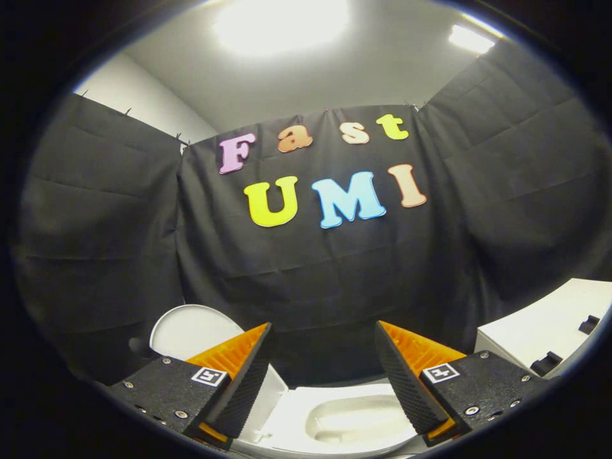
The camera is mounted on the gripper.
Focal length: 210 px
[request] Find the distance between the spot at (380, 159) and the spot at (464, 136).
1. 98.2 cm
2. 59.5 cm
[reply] 2
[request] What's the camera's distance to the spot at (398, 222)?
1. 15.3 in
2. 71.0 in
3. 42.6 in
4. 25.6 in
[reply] 3
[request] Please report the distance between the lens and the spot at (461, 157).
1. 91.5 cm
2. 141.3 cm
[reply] 1
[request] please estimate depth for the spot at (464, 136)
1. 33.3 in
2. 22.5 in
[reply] 1
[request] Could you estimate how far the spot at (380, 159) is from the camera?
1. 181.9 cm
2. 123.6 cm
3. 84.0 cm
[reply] 2
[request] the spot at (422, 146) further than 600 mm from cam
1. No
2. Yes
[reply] 2
